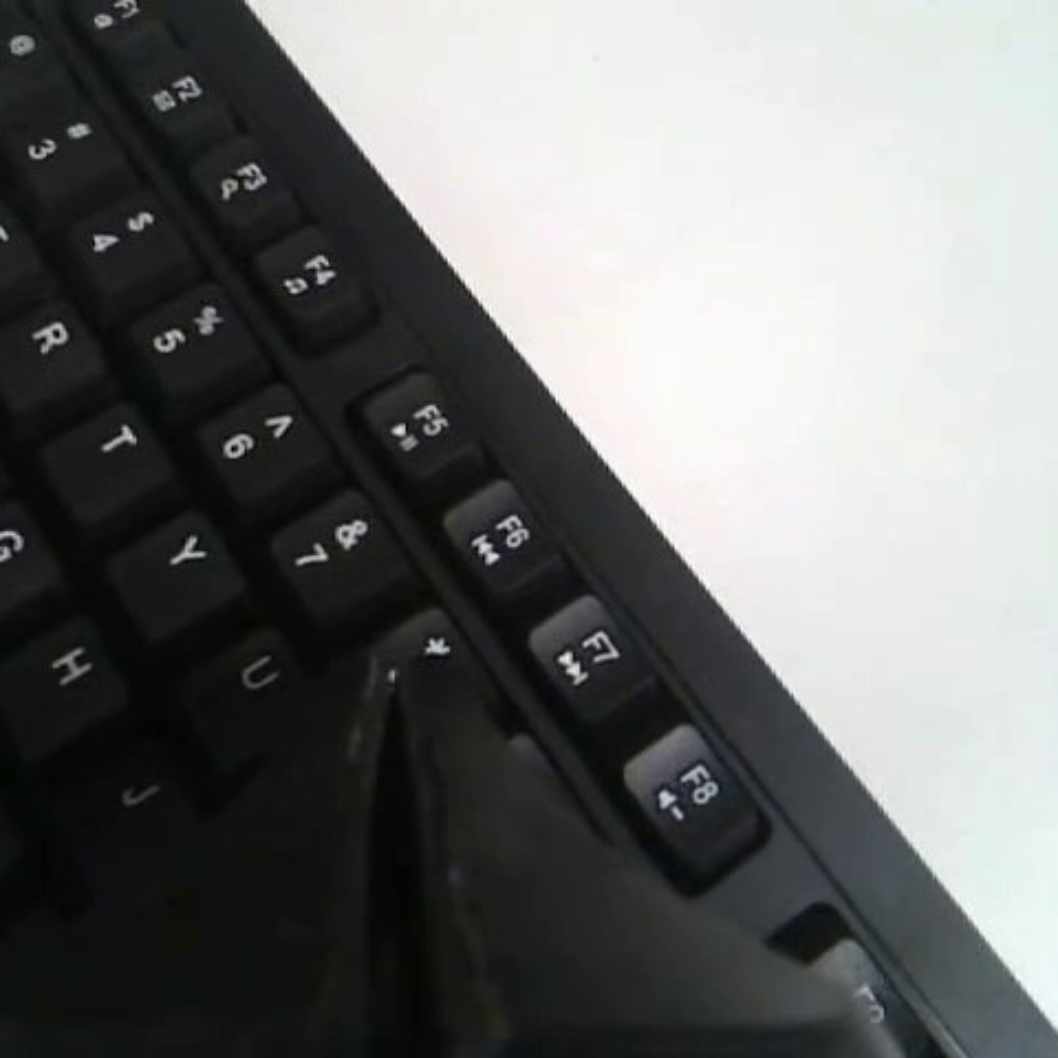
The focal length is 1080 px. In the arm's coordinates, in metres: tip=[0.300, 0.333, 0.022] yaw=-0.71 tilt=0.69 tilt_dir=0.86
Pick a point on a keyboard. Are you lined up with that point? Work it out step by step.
Keyboard: pixel (95, 417)
Spot straight below the gripper: (385, 798)
Error right in the picture ≈ -0.041 m
Error up in the picture ≈ 0.049 m
Picture right, in the arm's axes = (cos(yaw), sin(yaw)) = (cos(-0.71), sin(-0.71)) = (0.758, -0.652)
Picture up, in the arm's axes = (-sin(yaw), cos(yaw)) = (0.652, 0.758)
Move = error right * picture right + error up * picture up = -0.041 * (0.758, -0.652) + 0.049 * (0.652, 0.758) = (0.001, 0.064) m
Target = tip + move = (0.300, 0.333) + (0.001, 0.064) = (0.301, 0.397) m
Distance to move = sqrt(0.001^2 + 0.064^2) = 0.064 m
Lined up (within 0.02 m)? 0.064 >= 0.02, so no
